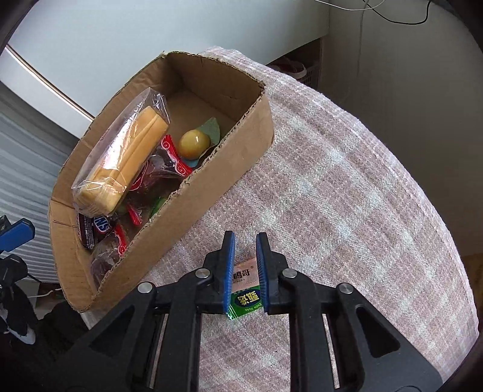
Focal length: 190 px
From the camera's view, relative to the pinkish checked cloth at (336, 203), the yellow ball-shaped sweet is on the left.
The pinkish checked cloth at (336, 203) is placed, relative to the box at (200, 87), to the right in this shot.
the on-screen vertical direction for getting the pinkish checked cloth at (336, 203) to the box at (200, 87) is up
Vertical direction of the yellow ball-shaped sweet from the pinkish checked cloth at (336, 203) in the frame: up
